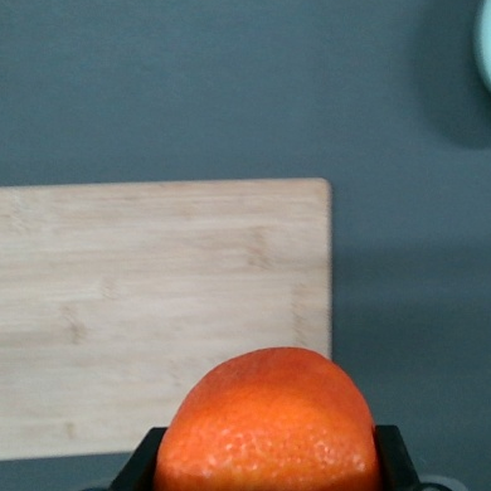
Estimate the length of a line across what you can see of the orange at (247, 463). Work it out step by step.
True size ≈ 5.9 cm
Opposite edges: (156, 463), (378, 463)
Apparent size = 378 - 156 = 222 px
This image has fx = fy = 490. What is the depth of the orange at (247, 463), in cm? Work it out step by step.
Distance from the camera = focal length · true size / apparent size = 490 · 5.9 / 222 = 13.0 cm
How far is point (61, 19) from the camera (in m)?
0.341
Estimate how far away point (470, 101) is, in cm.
38.8
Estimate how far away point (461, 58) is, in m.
0.377
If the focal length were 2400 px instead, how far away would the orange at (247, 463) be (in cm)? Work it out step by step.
Distance from the camera = focal length · true size / apparent size = 2400 · 5.9 / 222 = 63.8 cm
